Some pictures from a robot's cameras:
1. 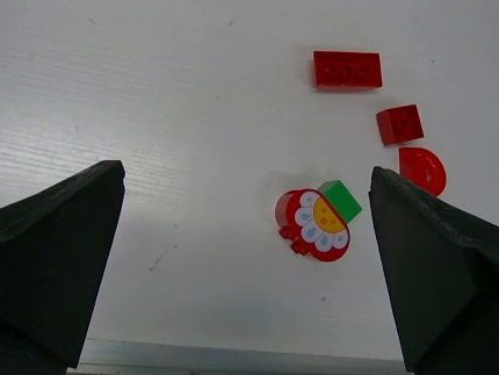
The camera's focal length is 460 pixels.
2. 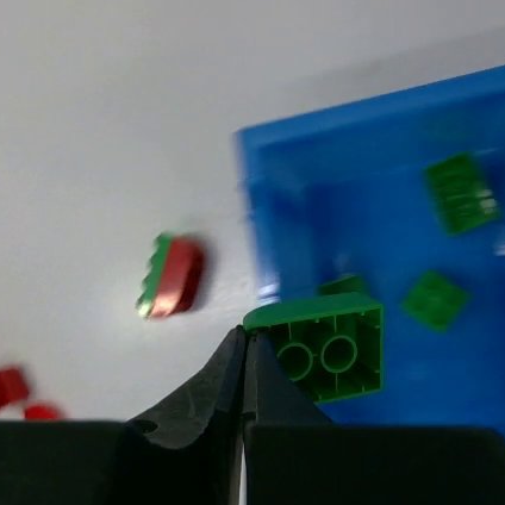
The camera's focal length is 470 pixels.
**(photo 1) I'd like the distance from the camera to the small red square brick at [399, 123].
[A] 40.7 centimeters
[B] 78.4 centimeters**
A

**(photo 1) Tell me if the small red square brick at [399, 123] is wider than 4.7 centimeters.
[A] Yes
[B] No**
B

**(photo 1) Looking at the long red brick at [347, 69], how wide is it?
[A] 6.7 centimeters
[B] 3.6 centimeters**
B

